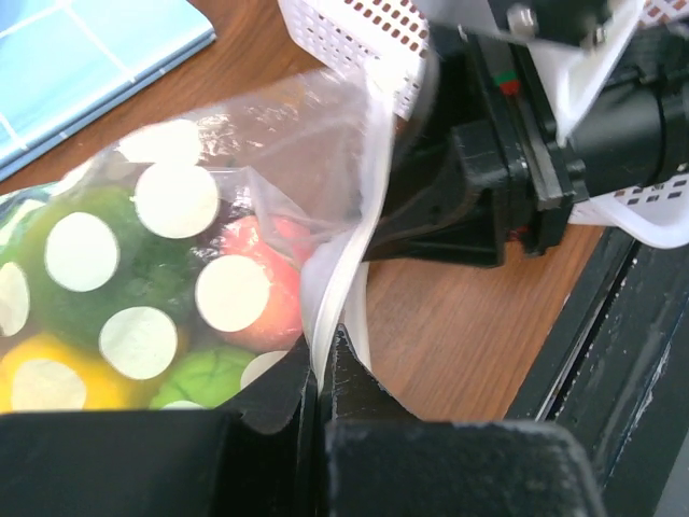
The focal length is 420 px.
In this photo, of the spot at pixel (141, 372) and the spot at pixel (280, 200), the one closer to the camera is the spot at pixel (141, 372).
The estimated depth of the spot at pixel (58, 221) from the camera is 160 millimeters.
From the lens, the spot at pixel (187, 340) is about 164 millimeters away.
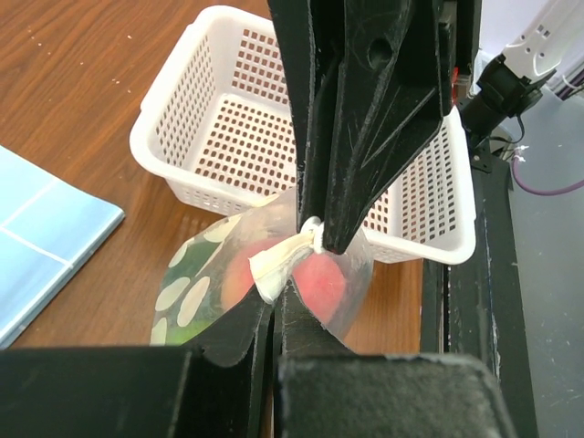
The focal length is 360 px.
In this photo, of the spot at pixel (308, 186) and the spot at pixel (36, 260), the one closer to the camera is the spot at pixel (308, 186).
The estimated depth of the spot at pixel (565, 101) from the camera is 782 millimeters.
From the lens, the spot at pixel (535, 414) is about 400 millimeters away.
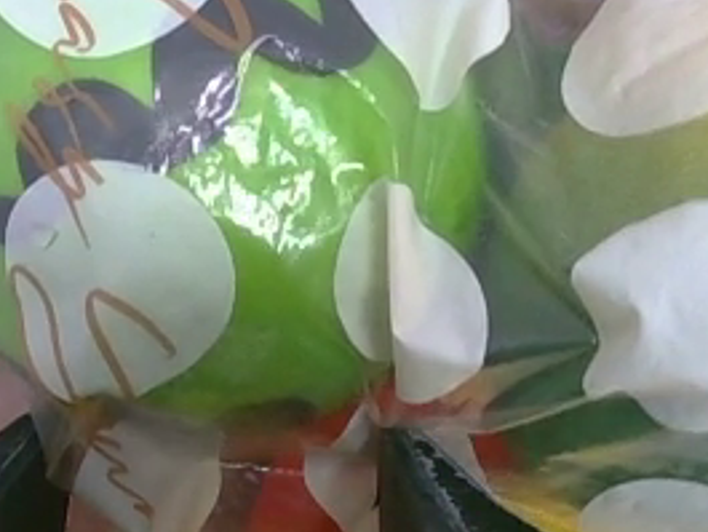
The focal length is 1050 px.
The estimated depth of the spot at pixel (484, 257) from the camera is 126 millimeters.
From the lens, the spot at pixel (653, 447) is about 126 millimeters away.
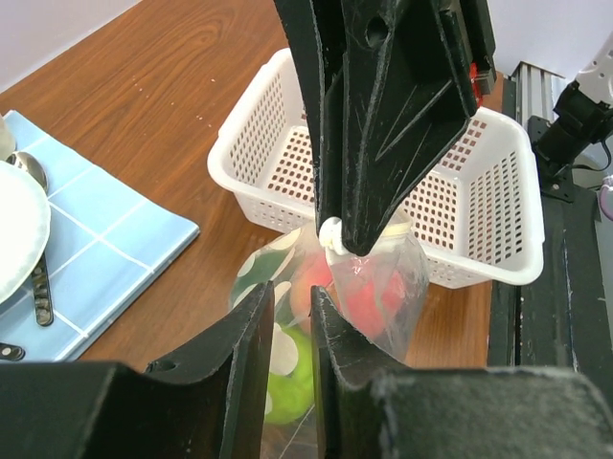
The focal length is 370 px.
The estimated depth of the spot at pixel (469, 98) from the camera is 157 millimeters.
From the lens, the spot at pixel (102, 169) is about 462 millimeters away.
